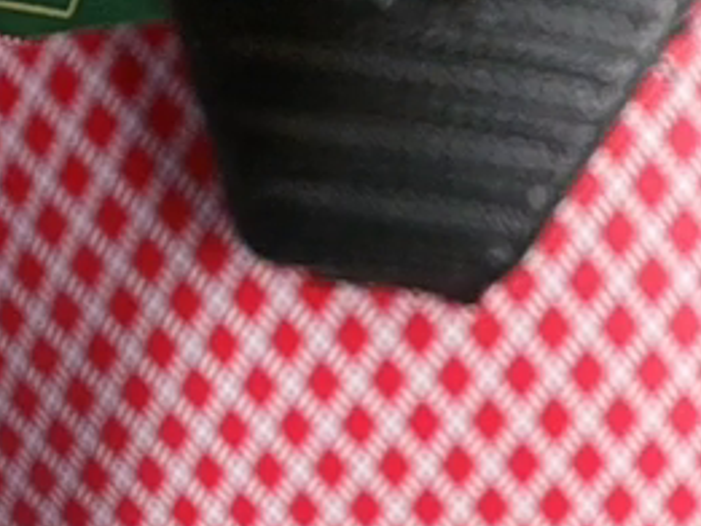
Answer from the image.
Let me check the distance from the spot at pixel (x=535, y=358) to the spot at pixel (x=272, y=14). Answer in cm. 2.3
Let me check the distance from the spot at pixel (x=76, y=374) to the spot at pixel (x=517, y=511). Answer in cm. 2.8
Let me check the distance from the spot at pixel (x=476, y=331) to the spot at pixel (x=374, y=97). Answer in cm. 1.5
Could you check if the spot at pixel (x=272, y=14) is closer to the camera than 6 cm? yes
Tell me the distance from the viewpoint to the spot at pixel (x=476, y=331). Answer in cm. 5.0
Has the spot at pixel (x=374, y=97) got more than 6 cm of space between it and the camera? no
